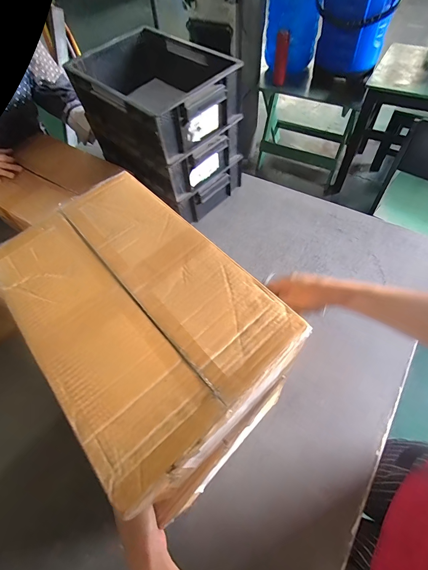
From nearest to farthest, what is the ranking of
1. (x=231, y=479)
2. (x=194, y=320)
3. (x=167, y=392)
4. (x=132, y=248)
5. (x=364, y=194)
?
1. (x=167, y=392)
2. (x=194, y=320)
3. (x=132, y=248)
4. (x=231, y=479)
5. (x=364, y=194)

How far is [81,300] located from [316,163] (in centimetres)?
191.8

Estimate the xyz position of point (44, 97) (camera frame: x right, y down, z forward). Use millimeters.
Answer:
(-484, -537, 820)

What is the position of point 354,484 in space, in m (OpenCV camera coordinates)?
(0.239, 0.339, 0.488)

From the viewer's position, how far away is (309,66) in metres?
1.62

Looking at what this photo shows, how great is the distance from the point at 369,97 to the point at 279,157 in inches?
24.31

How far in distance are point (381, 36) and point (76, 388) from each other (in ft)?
5.95

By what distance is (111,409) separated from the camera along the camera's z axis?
0.30 metres

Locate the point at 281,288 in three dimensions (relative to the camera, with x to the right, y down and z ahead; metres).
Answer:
(0.110, 0.006, 0.472)

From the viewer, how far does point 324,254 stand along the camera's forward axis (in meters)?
0.72

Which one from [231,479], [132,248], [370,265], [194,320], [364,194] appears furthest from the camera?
[364,194]

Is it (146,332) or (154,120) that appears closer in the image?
(146,332)

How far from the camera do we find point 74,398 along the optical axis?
30.4 cm

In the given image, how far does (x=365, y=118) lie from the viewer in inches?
63.29

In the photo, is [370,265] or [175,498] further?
[370,265]

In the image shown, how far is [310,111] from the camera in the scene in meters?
2.38

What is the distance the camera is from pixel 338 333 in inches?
23.76

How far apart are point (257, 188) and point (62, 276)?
64.6 centimetres

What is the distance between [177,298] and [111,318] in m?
0.09

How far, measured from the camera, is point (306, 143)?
6.963ft

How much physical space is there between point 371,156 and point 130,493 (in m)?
2.38

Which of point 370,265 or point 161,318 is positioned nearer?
point 161,318

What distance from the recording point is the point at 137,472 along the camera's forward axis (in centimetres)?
26.4
